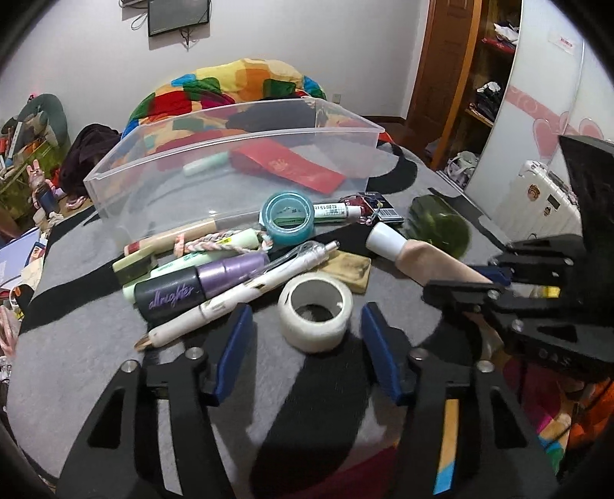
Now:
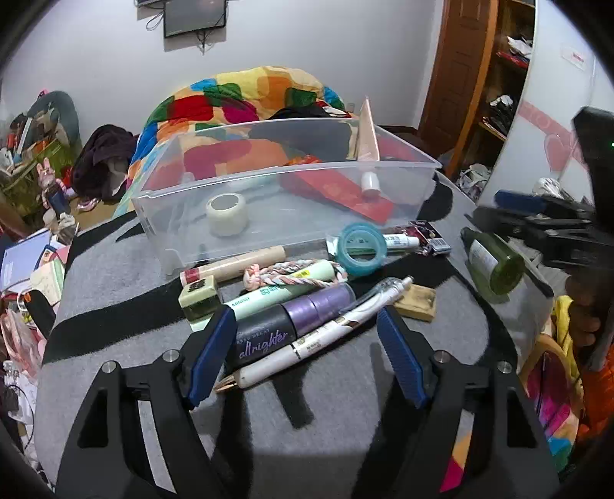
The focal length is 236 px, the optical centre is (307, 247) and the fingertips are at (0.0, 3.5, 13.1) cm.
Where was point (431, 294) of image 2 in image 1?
[365, 263]
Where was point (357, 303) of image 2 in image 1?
[270, 267]
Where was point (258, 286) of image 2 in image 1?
[183, 254]
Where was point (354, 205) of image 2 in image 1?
[300, 179]
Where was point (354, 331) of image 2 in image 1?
[265, 296]
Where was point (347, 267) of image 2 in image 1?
[273, 235]
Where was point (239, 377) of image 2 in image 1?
[151, 335]
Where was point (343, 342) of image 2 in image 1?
[258, 309]
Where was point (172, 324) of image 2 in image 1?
[115, 292]
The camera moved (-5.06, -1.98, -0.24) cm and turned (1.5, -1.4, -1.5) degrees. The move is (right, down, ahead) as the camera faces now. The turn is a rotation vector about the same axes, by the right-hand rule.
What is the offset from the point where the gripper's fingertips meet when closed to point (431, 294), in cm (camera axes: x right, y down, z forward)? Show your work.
In image 1: (365, 263)
Lens distortion: too large to triangulate
Estimated depth ≈ 15.4 cm
Right of the camera ≈ 9.1 cm
Down from the camera ≈ 3.4 cm
From the fingertips = (right, down, depth) - fingertips = (9.1, 3.4, 15.4) - (0.0, 3.5, 13.1) = (9.1, -0.1, 2.3) cm
Is that point where the fingertips would close? no
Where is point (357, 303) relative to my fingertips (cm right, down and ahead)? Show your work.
In image 1: (270, 267)
Lens distortion: small
With the camera's turn undone = (270, 267) rotated by (-1.5, 1.4, 1.5) degrees = (275, 272)
Shift in x = 275 - 357 = -82 px
Pixels from centre = 275 - 307 = -32 px
Depth = (focal length · move right - pixels from centre · move ahead) / shift = (236 · (-5.06) - (-32) · (-0.24)) / (-82) = (-1194.16 - 7.68) / (-82) = -1201.84 / (-82) = 14.7 cm
Right of the camera ≈ 3.2 cm
Down from the camera ≈ 3.6 cm
From the fingertips = (right, down, depth) - fingertips = (3.2, 3.6, 14.7) - (0.0, 3.5, 13.1) = (3.2, 0.1, 1.6) cm
Is that point where the fingertips would close? maybe
